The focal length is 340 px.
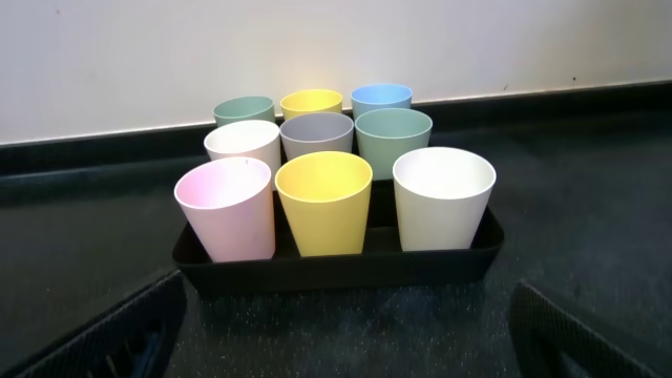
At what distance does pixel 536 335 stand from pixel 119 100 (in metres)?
0.526

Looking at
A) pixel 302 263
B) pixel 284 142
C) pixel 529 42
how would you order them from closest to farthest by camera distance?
pixel 302 263 → pixel 284 142 → pixel 529 42

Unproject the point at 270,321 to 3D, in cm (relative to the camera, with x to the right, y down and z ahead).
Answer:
(-4.4, 10.1, 26.0)

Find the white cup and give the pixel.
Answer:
[443,196]

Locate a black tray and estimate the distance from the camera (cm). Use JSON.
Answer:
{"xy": [336, 269], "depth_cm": 26.9}

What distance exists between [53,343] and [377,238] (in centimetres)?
28.4

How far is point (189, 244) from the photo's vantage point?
29.5 centimetres

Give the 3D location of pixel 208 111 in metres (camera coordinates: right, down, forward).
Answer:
(-0.167, -0.109, 0.472)

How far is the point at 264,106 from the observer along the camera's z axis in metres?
0.424

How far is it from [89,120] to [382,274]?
0.453 meters

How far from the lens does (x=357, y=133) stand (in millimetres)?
344

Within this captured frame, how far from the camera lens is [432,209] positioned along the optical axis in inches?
9.52

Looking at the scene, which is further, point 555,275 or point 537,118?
point 537,118

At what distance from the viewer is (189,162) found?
47.9cm

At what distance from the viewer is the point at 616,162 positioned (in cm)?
40.5

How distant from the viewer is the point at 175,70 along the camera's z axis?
1.449 feet

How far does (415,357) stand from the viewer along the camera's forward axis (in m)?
0.227

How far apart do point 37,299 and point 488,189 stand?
1.259 feet

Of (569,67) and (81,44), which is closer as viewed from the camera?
(81,44)
